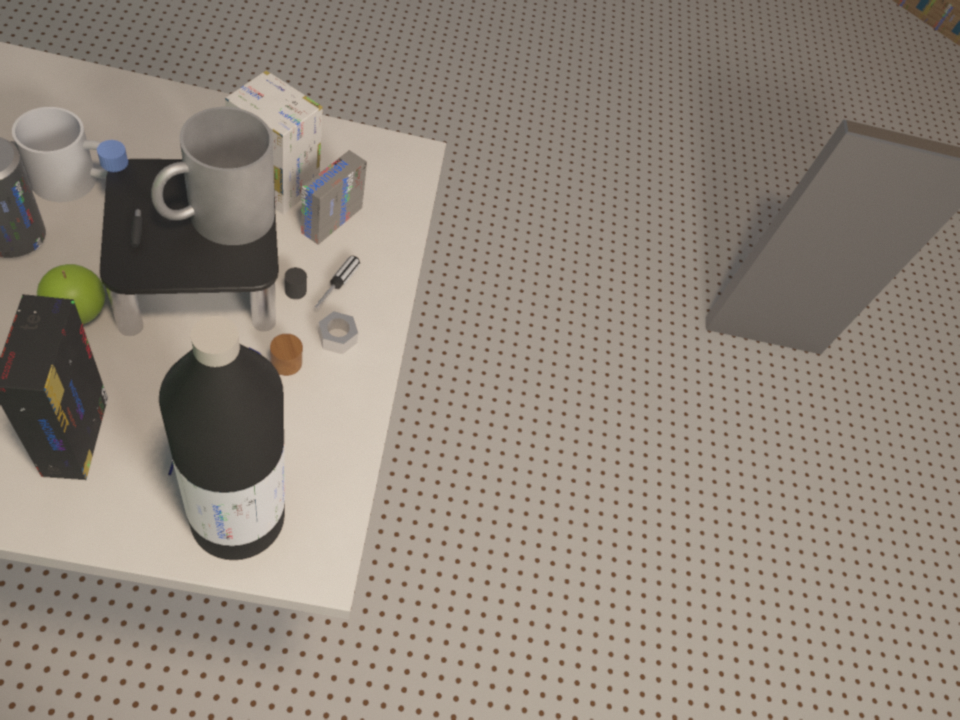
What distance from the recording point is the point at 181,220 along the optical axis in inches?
35.04

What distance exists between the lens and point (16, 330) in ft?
2.289

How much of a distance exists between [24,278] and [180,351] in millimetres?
187

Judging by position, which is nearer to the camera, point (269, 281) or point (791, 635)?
point (269, 281)

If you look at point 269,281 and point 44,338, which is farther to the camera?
point 269,281

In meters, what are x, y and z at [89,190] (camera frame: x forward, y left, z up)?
(0.993, 0.449, 0.195)

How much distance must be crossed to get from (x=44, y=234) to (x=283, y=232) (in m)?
0.255

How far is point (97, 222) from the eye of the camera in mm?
974

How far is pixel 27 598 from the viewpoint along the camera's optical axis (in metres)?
1.638

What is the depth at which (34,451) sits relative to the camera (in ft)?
2.504

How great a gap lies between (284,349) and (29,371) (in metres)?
0.263

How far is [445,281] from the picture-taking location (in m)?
2.229

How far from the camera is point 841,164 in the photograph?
1.786 meters

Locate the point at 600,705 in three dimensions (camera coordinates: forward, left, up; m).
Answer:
(1.728, -0.241, -0.691)

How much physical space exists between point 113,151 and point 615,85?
7.089 feet

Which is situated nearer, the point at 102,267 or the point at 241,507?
the point at 241,507

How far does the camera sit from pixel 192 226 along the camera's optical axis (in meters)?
0.889
